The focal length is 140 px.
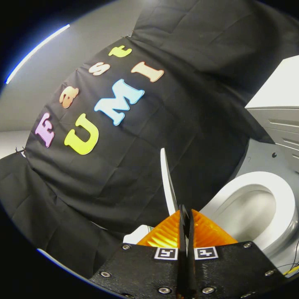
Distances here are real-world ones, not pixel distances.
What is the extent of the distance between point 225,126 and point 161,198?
2.997ft

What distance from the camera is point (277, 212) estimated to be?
0.19 metres

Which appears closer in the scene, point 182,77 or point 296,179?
point 296,179

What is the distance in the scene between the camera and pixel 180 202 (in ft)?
3.26

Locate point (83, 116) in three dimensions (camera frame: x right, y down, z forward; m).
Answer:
(-0.583, -0.315, 1.042)

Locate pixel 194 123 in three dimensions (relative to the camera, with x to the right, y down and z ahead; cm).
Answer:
(35.6, -25.0, 104.2)

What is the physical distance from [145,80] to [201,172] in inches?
40.35

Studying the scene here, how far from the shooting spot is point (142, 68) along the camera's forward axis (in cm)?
106.2

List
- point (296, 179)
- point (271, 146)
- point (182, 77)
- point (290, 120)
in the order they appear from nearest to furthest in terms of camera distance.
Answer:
1. point (290, 120)
2. point (296, 179)
3. point (271, 146)
4. point (182, 77)

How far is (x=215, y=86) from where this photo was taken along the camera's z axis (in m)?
0.97

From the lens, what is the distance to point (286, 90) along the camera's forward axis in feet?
0.75

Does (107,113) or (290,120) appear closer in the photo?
(290,120)

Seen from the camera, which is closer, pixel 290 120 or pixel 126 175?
pixel 290 120

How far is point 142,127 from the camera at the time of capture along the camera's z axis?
1.03 meters

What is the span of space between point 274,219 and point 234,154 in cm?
99.0

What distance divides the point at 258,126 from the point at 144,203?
1.27 m

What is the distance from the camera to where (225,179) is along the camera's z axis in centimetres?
102.3

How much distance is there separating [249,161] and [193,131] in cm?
59.9

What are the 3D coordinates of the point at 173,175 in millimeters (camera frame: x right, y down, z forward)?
(180, 223, 1008)

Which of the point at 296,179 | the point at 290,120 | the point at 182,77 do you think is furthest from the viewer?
the point at 182,77

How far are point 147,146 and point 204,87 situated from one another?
754mm

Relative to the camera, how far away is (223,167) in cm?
102.9

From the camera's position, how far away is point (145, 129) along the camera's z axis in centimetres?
102.9
